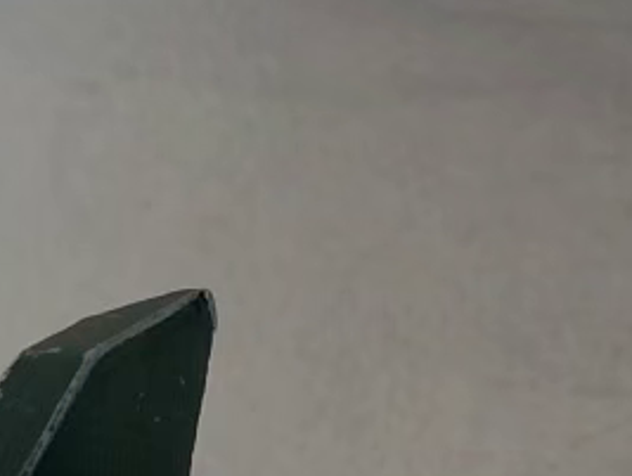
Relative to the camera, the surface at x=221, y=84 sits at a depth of 0.339 metres.
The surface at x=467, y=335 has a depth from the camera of 0.246 metres.
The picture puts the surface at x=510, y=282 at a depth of 0.260 metres.
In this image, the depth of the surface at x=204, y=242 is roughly 0.279 metres.
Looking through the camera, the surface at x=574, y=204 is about 0.283 metres away.
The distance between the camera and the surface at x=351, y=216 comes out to 0.284 metres.
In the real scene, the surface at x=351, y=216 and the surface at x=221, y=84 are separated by 0.085 metres, point to point.
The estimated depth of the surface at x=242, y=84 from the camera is 0.339 metres.
